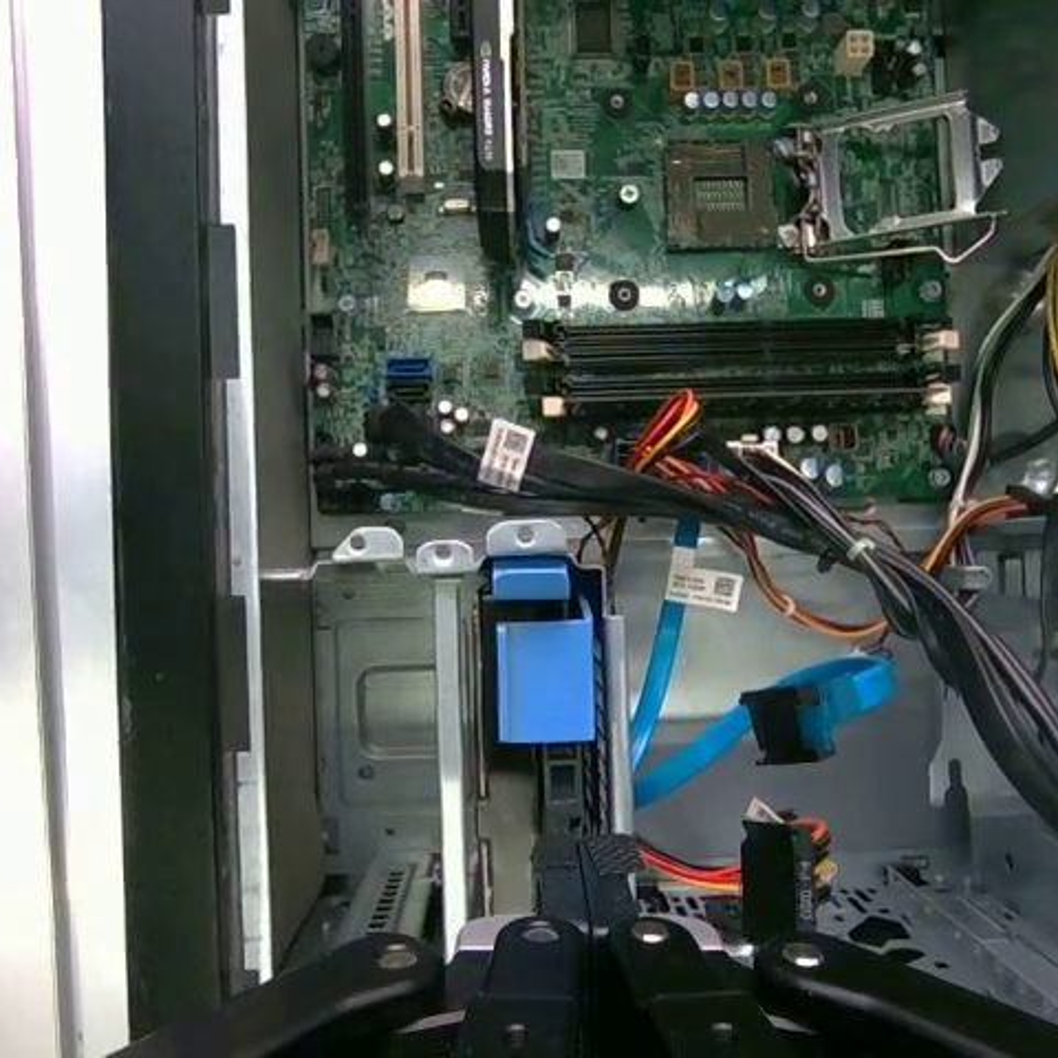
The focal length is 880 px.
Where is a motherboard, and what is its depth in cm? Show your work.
Position in the image: (585, 208)
Endpoints: (309, 250), (913, 250)
Size in the image = 913 - 309 = 604 px
True size ≈ 22.4 cm
Distance = focal length * true size / size in the image = 880 * 22.4 / 604 = 32.6 cm
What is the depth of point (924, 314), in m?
0.331
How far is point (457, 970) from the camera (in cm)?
11.1
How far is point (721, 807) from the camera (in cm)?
34.7
